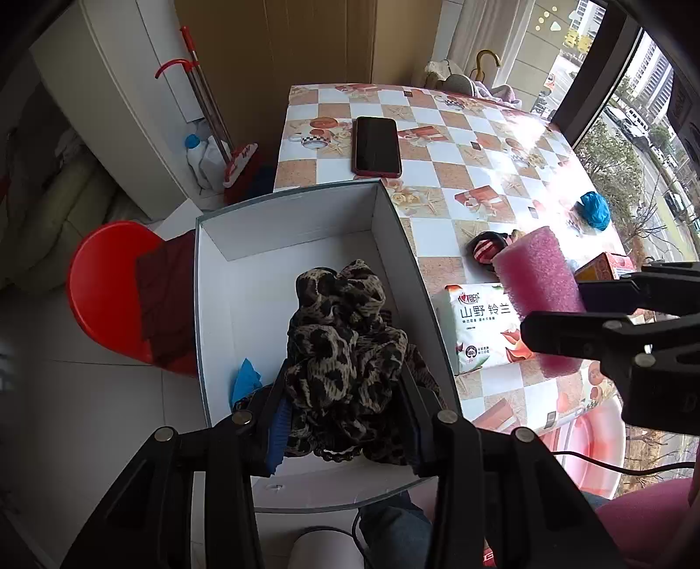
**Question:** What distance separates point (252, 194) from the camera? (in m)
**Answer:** Approx. 0.948 metres

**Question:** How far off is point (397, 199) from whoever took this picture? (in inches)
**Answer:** Approx. 14.8 inches

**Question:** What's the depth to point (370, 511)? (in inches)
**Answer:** Approx. 16.0 inches

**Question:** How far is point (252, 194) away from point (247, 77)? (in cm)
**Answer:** Approx. 46.3 centimetres

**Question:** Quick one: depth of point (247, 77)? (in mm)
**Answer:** Approx. 628 millimetres

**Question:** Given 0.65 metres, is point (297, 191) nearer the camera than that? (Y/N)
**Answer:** Y

